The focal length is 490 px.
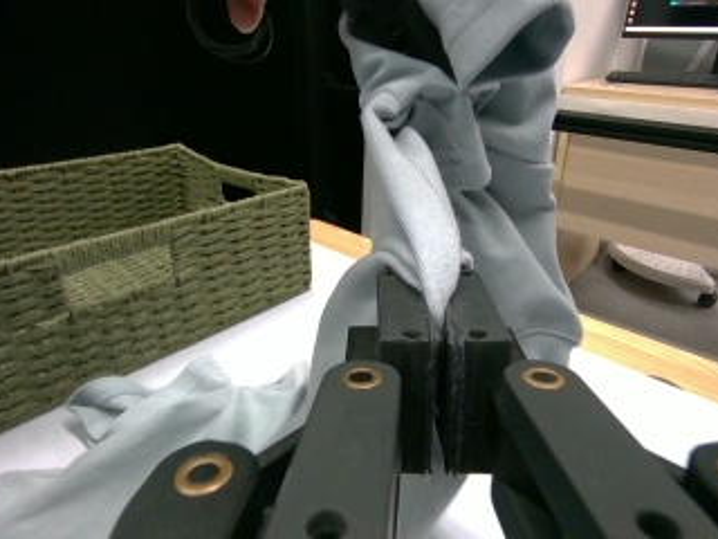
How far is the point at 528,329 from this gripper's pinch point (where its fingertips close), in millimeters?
74

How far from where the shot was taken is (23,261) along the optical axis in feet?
1.077

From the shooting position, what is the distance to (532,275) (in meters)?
0.166

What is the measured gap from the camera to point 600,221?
1.369 m

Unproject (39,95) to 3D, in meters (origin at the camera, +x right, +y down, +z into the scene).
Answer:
(-0.734, -0.401, 1.151)

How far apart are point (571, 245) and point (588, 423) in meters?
1.763

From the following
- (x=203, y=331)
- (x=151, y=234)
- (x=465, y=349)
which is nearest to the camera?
(x=465, y=349)

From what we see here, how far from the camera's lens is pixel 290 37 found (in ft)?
4.912

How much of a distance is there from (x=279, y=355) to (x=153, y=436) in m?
0.148

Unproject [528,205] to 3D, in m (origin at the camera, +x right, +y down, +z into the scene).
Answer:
(0.064, -0.024, 0.180)

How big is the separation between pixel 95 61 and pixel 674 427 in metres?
1.377

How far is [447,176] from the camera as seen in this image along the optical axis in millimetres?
158

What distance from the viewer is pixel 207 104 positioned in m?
1.449

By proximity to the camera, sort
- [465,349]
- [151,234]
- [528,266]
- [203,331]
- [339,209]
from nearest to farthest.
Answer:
[465,349], [528,266], [151,234], [203,331], [339,209]

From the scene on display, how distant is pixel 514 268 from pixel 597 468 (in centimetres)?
11.9

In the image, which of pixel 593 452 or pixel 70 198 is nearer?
pixel 593 452

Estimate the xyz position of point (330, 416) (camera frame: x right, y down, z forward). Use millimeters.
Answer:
(-4, 19, 63)

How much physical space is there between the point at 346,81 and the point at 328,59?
9.0cm

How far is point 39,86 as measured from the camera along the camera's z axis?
1145 mm

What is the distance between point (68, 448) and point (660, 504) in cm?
38.0

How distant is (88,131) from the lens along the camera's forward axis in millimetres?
1252

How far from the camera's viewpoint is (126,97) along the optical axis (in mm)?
1292

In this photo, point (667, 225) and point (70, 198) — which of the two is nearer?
point (70, 198)

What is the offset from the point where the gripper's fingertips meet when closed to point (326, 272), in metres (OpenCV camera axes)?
(-0.051, -0.003, 0.456)

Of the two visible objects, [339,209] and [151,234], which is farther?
[339,209]

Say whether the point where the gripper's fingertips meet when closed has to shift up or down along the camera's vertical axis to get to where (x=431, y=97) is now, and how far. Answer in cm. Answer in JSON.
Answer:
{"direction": "up", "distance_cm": 5.8}

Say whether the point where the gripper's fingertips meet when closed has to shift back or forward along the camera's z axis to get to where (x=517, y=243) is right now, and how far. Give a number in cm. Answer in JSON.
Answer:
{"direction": "forward", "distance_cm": 5.5}
